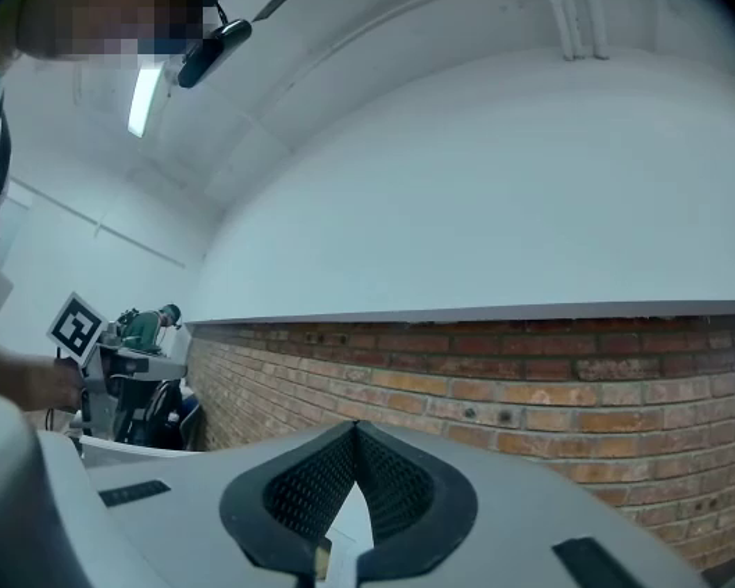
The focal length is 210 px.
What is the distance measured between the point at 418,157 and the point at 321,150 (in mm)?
974

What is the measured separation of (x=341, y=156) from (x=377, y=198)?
610mm

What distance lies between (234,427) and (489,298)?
1393 millimetres

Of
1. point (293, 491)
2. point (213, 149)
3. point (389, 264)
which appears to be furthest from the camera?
point (213, 149)

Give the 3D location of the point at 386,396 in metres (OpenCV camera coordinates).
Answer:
(0.059, 0.306, 0.581)

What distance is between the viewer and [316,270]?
30.65 inches

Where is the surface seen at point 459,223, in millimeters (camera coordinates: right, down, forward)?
(239, -188, 519)

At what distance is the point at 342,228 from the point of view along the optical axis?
2.592 ft

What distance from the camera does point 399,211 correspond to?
657 mm

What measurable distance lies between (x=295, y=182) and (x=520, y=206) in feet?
4.60

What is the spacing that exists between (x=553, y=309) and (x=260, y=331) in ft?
4.24

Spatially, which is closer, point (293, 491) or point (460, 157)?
point (293, 491)

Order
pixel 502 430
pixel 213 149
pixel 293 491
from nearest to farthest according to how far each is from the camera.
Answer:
pixel 293 491 < pixel 502 430 < pixel 213 149

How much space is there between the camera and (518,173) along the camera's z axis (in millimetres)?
474

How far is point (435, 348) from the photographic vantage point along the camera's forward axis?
56.6 centimetres

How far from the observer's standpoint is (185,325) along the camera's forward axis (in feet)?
7.06

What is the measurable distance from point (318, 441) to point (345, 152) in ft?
4.52

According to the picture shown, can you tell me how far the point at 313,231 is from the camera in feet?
2.99

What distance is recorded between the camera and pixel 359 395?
24.96 inches

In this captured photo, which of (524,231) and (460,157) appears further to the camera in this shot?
(460,157)

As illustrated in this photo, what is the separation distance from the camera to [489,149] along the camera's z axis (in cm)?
55.9

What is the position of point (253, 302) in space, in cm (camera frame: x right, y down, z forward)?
(-58.1, 3.5, 99.4)
